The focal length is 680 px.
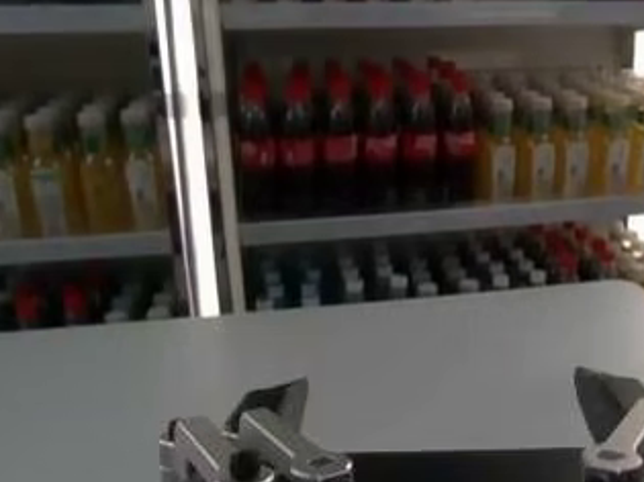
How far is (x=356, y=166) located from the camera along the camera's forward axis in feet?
3.93

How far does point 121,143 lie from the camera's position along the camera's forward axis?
1.18 meters

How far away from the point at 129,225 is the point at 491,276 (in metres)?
0.66

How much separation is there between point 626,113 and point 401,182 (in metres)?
0.44

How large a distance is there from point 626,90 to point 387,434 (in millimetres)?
1026

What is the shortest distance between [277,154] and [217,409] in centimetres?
70.6

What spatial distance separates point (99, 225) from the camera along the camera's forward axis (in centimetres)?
119.4

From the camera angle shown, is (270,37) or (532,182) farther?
(270,37)

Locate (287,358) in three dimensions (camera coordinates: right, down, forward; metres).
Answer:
(-0.027, 0.100, 0.588)

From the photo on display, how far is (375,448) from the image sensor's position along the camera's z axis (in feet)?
1.51

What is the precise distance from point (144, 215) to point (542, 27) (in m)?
0.95

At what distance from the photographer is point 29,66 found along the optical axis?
1.43m

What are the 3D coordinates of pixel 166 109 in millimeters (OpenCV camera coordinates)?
(-217, -188, 1015)

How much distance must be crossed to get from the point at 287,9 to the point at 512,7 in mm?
384

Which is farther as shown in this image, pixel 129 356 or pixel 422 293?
pixel 422 293

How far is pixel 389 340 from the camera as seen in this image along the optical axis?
60.7 centimetres

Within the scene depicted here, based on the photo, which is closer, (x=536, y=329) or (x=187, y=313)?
(x=536, y=329)

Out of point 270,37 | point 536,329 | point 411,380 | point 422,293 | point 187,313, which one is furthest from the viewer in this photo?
point 270,37

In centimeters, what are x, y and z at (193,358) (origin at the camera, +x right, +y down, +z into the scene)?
(-10.7, 10.0, 60.1)

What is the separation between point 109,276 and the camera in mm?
1341

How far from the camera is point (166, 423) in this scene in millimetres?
511

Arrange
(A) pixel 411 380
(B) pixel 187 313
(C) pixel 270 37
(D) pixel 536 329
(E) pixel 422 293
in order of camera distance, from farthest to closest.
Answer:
(C) pixel 270 37, (E) pixel 422 293, (B) pixel 187 313, (D) pixel 536 329, (A) pixel 411 380

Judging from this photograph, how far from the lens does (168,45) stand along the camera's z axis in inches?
39.08
